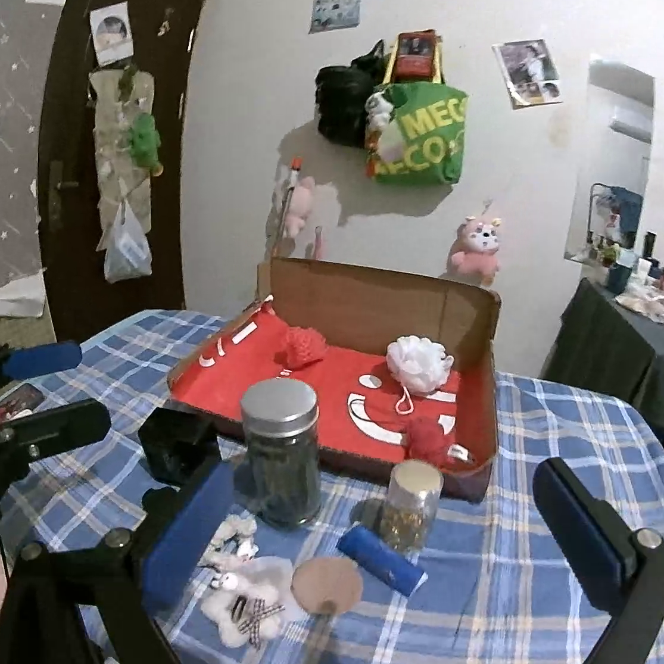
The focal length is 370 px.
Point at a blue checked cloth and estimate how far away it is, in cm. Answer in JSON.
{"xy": [494, 635], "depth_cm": 20.8}
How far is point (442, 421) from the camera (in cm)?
44.8
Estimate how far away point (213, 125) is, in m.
1.288
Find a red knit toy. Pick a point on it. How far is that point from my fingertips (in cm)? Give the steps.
Where the fingertips would meet: pixel (384, 457), depth: about 12.9 cm
Red knit toy: pixel (306, 345), depth: about 49.6 cm
Forward = object depth - fingertip depth = 49.6 - 12.9 = 36.7 cm
Right of the fingertips: about -10.4 cm
Down from the fingertips: about -5.3 cm
Distance = sqrt(forward^2 + right^2 + down^2) = sqrt(36.7^2 + (-10.4)^2 + (-5.3)^2) = 38.5 cm
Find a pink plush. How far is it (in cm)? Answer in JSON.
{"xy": [477, 243], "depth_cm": 121.6}
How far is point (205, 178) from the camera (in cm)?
141.7
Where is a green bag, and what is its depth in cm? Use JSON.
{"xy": [428, 114], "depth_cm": 99.3}
